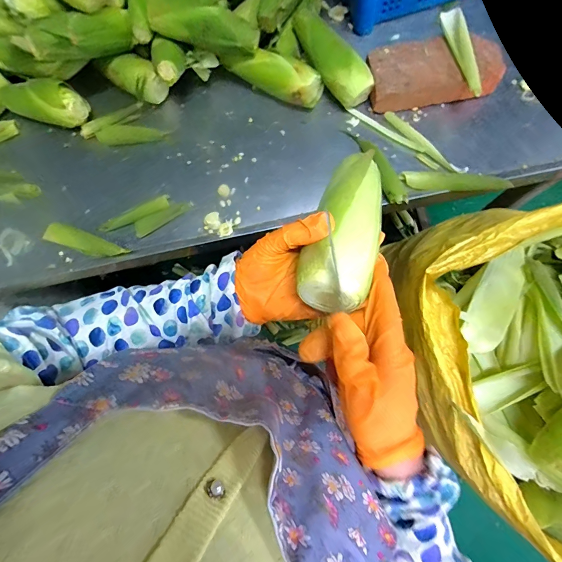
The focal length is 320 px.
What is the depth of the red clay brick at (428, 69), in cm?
61.2
